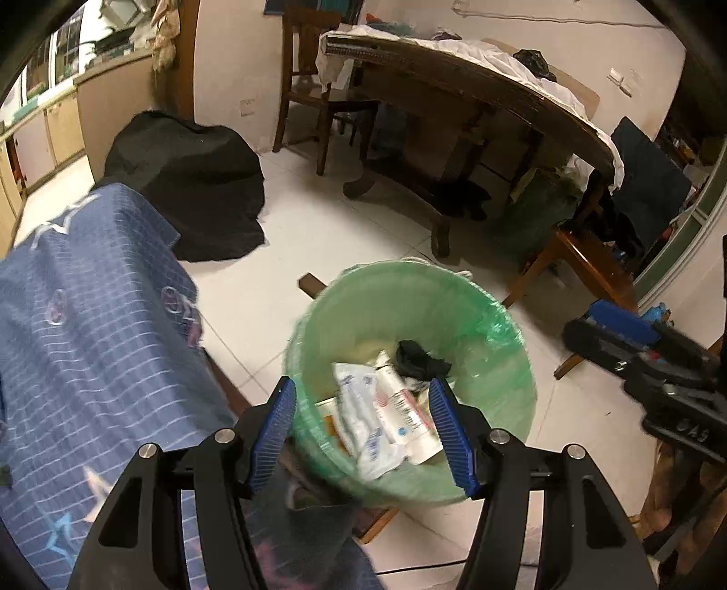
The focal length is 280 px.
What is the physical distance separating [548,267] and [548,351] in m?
0.593

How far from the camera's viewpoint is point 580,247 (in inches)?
25.09

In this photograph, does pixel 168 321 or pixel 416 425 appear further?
pixel 416 425

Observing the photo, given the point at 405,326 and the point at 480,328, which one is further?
the point at 405,326

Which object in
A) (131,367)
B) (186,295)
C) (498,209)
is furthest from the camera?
(498,209)

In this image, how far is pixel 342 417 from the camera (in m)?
0.262

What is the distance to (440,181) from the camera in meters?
1.007

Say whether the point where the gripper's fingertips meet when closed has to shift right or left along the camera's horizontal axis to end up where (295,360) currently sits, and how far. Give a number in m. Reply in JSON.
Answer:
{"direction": "left", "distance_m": 0.051}

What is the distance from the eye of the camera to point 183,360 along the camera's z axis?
7.53 inches

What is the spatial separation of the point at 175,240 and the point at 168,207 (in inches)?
17.15

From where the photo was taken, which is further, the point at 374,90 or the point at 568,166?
the point at 568,166

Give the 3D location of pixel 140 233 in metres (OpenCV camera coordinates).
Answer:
(-0.272, -0.094, 0.253)

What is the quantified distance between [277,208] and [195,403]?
1047mm

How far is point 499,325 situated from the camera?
0.277 metres

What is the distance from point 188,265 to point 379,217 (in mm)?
778

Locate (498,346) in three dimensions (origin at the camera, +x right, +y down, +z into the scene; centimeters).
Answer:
(14.8, 4.0, 27.7)

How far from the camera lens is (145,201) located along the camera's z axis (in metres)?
0.308

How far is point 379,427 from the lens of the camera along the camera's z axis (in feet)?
0.867

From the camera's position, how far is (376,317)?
32.6 cm

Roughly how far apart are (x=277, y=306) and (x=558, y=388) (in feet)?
3.344

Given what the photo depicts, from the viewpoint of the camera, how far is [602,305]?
142mm

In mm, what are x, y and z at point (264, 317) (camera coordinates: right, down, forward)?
(-282, 23, 770)

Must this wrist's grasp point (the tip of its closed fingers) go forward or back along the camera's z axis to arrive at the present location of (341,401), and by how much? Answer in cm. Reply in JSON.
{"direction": "forward", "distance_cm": 13.5}

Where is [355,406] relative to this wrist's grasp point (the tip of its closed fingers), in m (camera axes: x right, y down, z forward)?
(-0.006, 0.059, 0.130)

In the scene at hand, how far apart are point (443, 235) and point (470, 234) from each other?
29.6cm

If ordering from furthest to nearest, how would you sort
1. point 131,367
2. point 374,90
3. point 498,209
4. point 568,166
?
1. point 498,209
2. point 568,166
3. point 374,90
4. point 131,367

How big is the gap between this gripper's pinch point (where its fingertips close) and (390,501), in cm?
10.8
